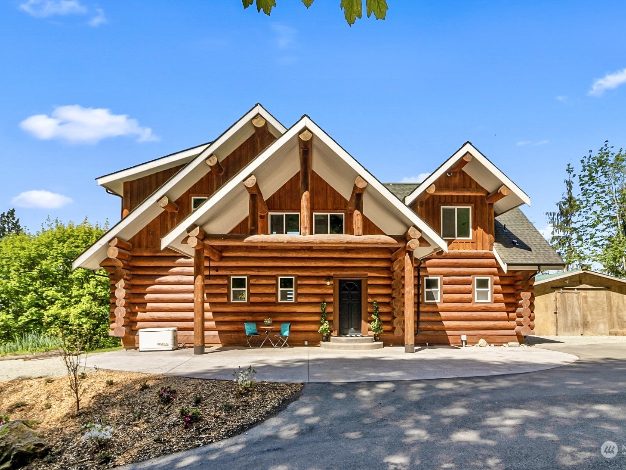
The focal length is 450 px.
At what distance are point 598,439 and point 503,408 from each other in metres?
1.57

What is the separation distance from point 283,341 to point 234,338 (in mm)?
1771

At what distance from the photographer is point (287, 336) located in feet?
49.6

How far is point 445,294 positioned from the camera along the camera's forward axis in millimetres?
16404

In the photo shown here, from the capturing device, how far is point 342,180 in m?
14.5

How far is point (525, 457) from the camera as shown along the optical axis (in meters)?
5.11

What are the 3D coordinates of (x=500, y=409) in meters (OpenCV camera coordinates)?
(2.93, 2.73, 6.92)

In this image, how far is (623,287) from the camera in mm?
22165

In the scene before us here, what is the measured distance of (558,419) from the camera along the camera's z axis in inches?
251

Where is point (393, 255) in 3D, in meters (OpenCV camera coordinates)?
(2.76, 0.71, 15.37)

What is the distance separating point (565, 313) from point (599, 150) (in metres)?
20.0

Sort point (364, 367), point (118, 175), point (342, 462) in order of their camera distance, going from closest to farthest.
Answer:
point (342, 462) < point (364, 367) < point (118, 175)

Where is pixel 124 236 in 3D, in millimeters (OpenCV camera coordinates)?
(-6210, 55, 15028)

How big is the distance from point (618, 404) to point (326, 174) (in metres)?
10.2

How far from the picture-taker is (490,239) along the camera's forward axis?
54.2 ft

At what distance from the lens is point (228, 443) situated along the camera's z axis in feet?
20.2

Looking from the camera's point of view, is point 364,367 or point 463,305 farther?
point 463,305

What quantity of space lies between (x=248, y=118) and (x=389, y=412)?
37.6ft

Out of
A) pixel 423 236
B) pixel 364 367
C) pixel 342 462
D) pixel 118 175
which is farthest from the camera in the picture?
pixel 118 175

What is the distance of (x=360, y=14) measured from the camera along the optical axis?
300cm

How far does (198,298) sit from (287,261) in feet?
12.7

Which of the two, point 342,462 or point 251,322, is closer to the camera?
point 342,462

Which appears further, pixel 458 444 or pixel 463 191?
pixel 463 191
